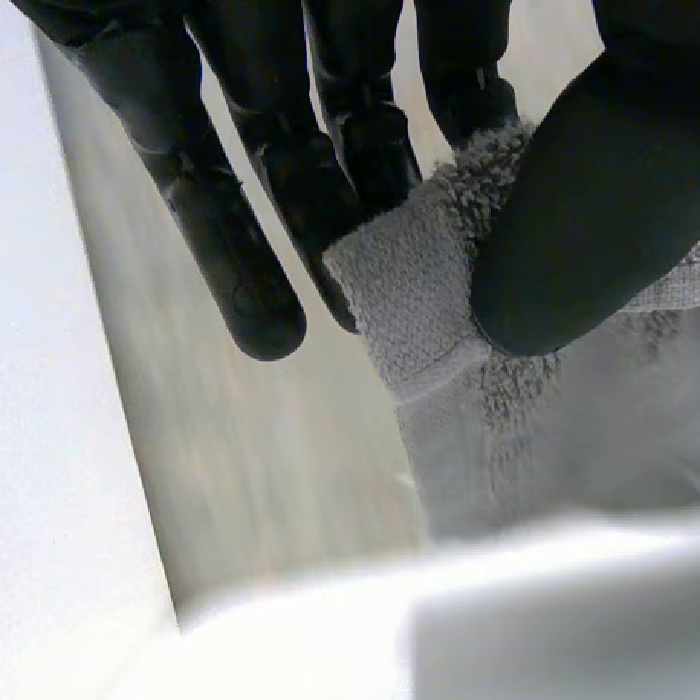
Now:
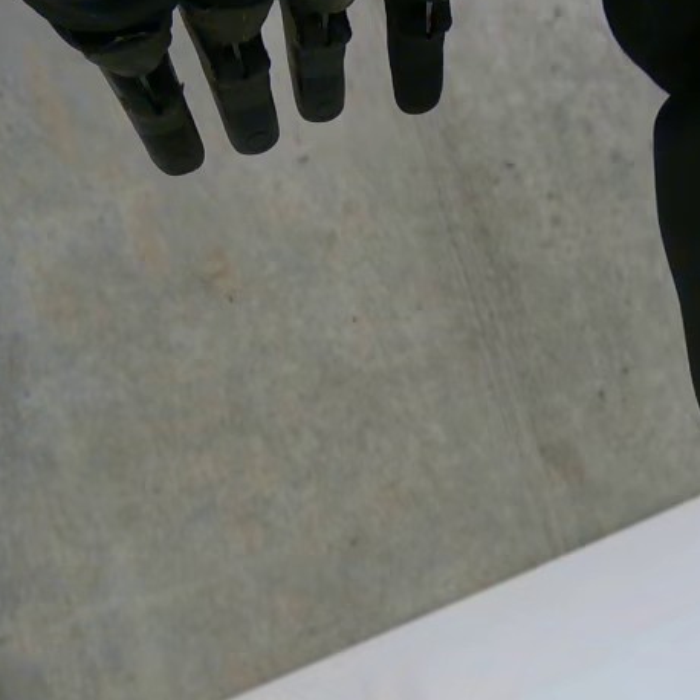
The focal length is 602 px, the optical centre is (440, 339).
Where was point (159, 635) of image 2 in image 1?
[322, 495]
